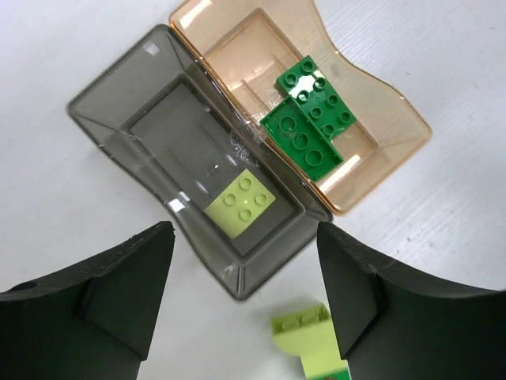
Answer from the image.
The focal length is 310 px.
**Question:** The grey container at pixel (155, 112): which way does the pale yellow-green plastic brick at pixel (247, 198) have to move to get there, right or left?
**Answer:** Left

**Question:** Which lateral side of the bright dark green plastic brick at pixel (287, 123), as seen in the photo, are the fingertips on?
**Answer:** Left

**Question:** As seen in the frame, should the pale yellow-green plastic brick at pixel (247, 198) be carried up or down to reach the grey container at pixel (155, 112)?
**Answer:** Up

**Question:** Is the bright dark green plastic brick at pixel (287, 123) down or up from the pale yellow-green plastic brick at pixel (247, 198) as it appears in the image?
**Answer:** Up

